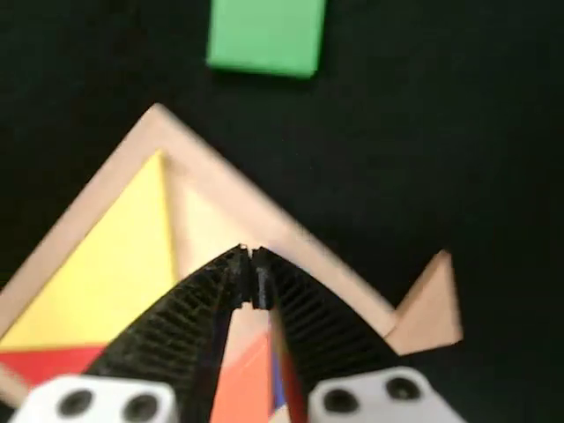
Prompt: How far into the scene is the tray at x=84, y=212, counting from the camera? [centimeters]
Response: approx. 14.3 cm

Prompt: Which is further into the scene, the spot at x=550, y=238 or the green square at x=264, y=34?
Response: the spot at x=550, y=238

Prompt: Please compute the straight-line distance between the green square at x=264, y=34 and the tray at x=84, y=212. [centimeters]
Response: approx. 8.8 cm

